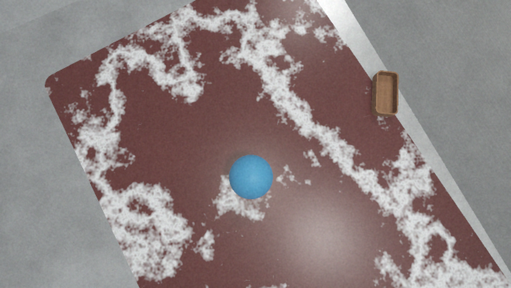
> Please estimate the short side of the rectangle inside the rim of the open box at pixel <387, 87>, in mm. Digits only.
27
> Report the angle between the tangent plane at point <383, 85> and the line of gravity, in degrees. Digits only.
90
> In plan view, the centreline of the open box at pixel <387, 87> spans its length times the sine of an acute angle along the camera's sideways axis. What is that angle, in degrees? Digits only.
7
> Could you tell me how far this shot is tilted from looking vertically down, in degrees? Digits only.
8
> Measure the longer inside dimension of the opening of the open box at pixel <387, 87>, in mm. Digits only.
60
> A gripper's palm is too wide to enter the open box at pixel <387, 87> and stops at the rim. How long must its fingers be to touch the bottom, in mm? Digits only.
11
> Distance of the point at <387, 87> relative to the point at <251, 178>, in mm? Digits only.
245
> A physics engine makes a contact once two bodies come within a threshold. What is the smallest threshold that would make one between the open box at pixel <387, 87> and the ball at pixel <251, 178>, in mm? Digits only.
171
